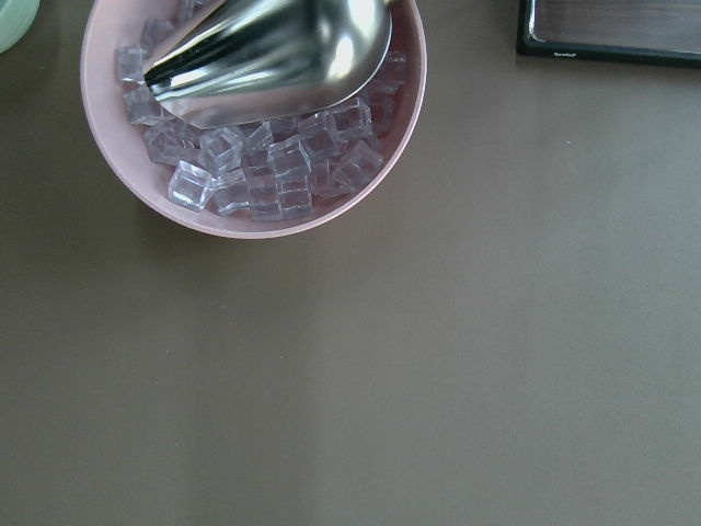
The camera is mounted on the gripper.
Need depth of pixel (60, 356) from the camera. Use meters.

Close to 0.388 meters.

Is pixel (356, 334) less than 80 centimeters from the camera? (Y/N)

Y

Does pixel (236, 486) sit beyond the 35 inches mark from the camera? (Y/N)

N

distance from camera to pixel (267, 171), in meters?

Somewhere near 0.342 meters.

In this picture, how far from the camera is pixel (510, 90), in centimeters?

I'd say 39.5 centimeters.

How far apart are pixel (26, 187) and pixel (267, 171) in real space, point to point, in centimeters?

My estimate is 20.2 centimeters.

